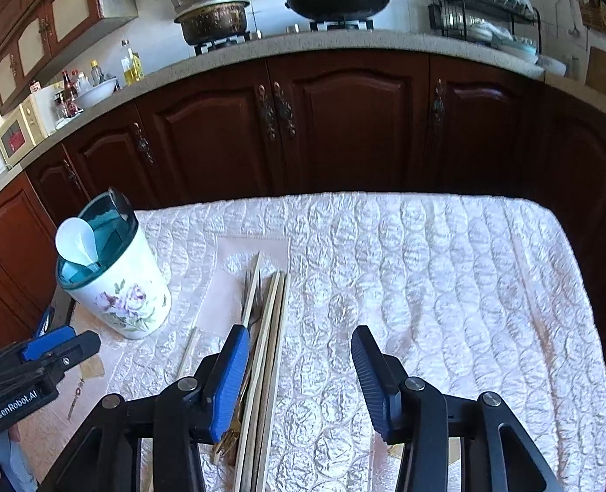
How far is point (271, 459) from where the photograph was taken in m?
0.16

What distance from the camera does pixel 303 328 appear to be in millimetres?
258

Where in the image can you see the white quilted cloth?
(446, 304)

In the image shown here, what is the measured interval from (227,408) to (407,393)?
0.06 m

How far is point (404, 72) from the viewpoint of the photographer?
1.726ft

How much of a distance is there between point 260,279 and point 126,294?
0.501 ft

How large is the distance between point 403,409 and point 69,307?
1.568ft

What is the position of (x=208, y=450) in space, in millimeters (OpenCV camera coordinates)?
(-81, 174, 170)

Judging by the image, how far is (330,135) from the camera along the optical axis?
0.66 m

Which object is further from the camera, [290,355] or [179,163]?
[179,163]

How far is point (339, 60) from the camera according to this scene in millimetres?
526

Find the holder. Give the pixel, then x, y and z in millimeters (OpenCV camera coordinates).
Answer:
(119, 287), at (-179, 37, 217)

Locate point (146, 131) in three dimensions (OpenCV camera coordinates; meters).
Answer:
(-0.463, -0.353, 0.652)

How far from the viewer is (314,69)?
0.55m

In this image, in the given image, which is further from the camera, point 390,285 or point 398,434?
point 390,285

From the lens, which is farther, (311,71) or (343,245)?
(311,71)

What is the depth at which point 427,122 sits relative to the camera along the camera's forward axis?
0.60m

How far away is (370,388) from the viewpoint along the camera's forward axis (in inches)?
3.17

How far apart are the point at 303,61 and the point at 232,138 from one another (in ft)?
0.94
